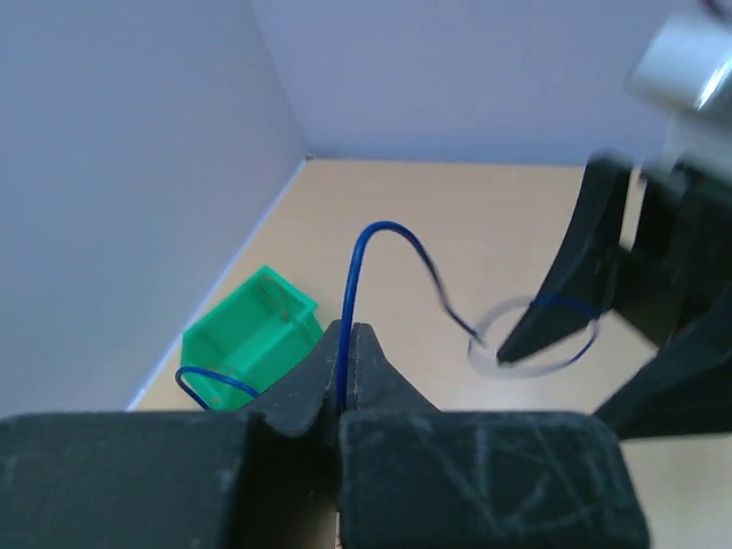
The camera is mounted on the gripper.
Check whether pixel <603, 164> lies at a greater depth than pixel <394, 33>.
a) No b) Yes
a
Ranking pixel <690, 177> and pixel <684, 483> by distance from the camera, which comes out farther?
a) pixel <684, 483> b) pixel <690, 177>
a
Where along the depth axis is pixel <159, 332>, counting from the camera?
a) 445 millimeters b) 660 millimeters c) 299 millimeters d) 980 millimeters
b
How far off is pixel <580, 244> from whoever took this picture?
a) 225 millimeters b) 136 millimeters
a
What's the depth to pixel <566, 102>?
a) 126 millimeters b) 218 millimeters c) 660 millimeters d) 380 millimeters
c
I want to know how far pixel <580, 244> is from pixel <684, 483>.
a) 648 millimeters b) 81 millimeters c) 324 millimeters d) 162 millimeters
c
